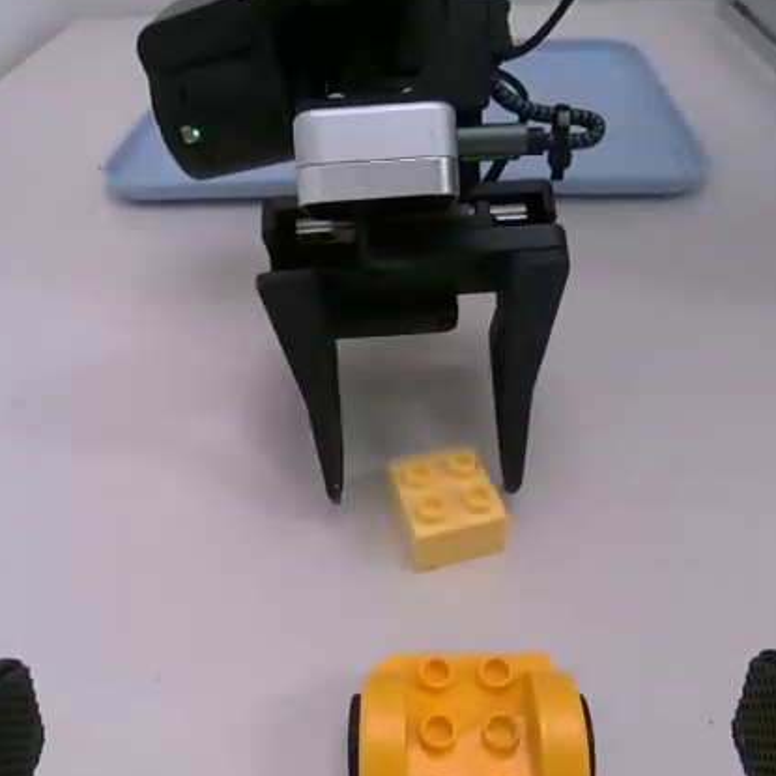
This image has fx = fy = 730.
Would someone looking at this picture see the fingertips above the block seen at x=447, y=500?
No.
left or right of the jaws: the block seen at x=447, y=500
Right.
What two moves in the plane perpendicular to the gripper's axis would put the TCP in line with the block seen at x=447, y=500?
0.020 m right, then 0.057 m down.
